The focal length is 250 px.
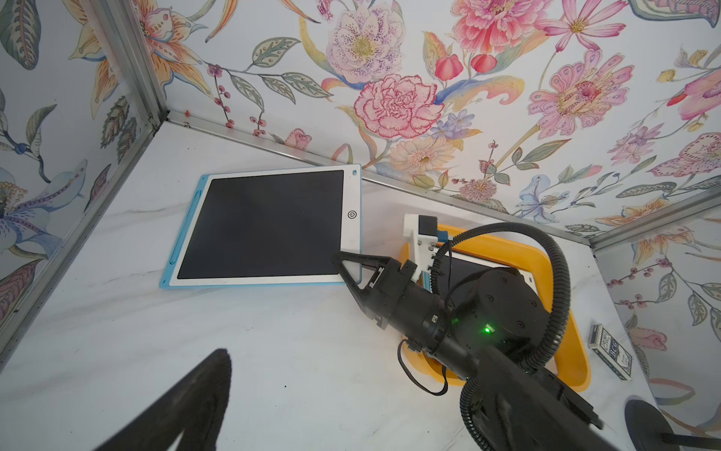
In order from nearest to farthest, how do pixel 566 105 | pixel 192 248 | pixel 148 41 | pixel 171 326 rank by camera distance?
pixel 171 326 → pixel 192 248 → pixel 148 41 → pixel 566 105

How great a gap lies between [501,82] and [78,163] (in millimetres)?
671

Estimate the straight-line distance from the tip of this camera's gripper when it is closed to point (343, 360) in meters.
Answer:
0.329

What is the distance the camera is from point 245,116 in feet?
1.679

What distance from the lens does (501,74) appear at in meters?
0.409

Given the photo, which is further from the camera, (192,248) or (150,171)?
(150,171)

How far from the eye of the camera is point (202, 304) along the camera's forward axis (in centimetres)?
36.0

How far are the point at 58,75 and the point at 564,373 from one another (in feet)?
2.931

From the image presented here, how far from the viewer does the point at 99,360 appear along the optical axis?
30.1 centimetres

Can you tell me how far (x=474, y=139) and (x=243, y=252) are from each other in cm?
46.9

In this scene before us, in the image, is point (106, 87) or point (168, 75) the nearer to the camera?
point (106, 87)

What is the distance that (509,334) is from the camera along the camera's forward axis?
207 mm

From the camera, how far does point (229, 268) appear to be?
347 mm

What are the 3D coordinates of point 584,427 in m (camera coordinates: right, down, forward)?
(0.054, 0.046, 0.060)

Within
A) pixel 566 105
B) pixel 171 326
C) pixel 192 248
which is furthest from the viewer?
pixel 566 105

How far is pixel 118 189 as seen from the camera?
0.400 metres

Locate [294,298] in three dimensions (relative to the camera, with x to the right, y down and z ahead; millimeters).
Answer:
(-100, 117, 405)

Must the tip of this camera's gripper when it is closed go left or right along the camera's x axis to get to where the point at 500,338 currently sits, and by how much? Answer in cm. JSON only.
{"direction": "right", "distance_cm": 12.0}

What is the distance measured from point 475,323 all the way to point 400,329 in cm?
7.7

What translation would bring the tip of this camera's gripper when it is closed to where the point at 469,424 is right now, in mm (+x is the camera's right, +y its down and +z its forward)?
(103, 124, 135)

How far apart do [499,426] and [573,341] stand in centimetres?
54.6

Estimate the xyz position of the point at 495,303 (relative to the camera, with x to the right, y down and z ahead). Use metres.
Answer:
(0.120, 0.068, 0.219)

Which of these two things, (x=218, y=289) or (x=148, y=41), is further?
(x=148, y=41)

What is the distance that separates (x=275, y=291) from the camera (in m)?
0.399

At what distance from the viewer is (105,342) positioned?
1.018ft

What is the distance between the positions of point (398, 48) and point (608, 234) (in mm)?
817

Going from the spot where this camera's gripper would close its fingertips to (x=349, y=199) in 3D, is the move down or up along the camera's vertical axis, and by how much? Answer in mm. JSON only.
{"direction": "up", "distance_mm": 78}
